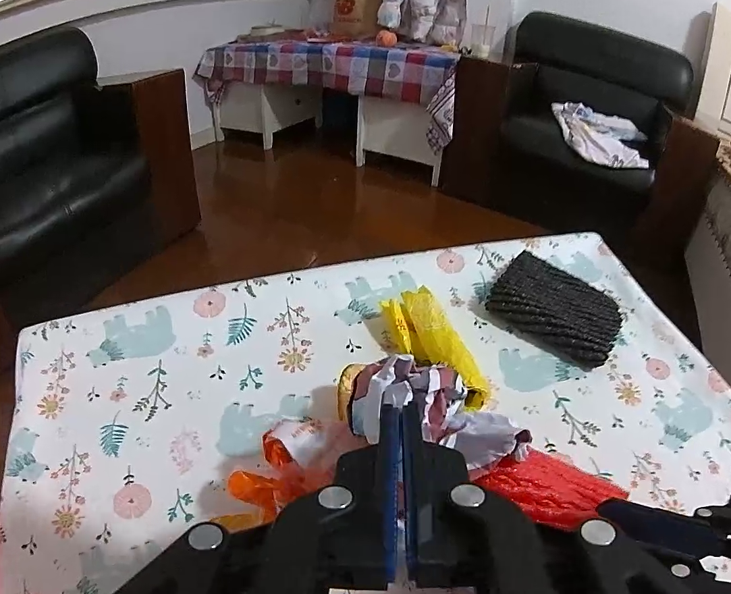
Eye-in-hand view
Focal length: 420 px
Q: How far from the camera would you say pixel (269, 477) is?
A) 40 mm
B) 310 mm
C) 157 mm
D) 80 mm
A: C
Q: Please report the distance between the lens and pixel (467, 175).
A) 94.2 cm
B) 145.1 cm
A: B
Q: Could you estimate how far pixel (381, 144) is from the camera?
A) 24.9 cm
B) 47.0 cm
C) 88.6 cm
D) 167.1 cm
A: D
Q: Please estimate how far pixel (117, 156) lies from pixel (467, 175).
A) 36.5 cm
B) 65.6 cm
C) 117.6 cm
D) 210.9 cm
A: C
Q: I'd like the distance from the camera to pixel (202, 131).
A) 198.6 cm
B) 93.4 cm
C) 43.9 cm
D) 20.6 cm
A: A
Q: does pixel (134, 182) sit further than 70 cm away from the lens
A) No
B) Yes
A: B
